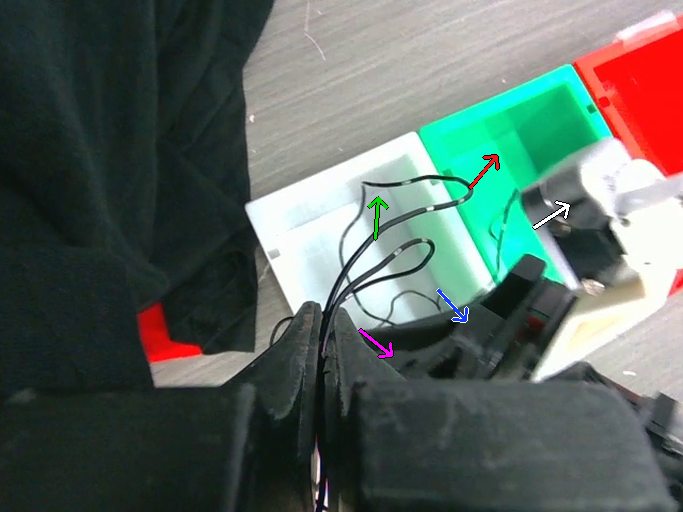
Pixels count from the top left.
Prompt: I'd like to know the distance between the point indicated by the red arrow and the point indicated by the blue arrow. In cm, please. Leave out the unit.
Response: 25.2

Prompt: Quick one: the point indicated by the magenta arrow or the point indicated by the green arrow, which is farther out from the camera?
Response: point indicated by the green arrow

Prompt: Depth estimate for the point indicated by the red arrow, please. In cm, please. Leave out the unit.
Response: 38.3

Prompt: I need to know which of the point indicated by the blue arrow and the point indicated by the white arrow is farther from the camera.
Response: point indicated by the blue arrow

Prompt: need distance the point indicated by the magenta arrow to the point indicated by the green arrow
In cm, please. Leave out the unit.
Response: 17.8

